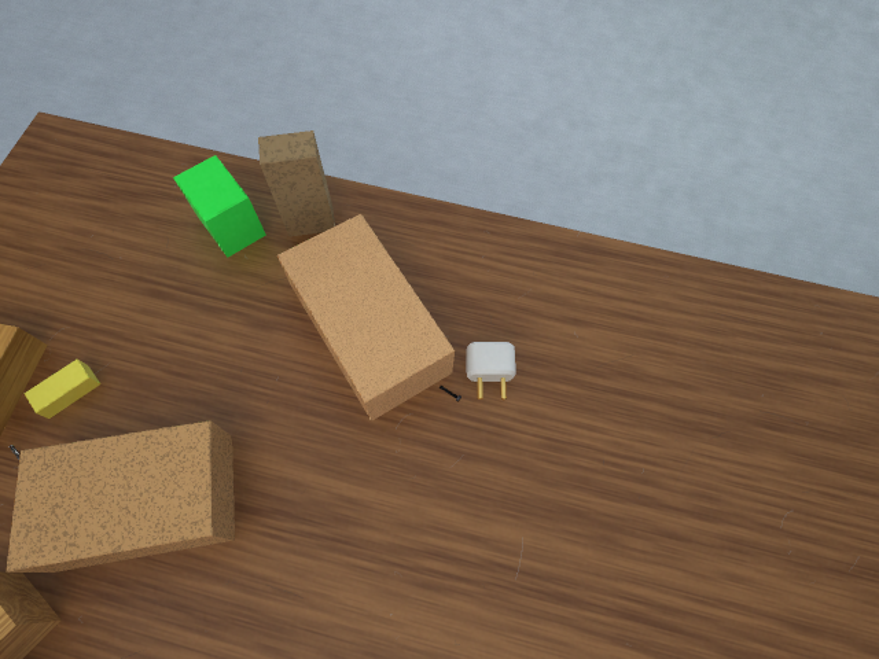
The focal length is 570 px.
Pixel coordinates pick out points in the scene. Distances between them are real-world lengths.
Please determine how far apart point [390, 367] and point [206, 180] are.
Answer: 9 in
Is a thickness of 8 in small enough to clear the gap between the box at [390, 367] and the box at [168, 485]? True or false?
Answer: false
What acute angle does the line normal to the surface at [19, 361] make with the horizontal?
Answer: 0°
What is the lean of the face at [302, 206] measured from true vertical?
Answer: 0°
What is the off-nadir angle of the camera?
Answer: 24°
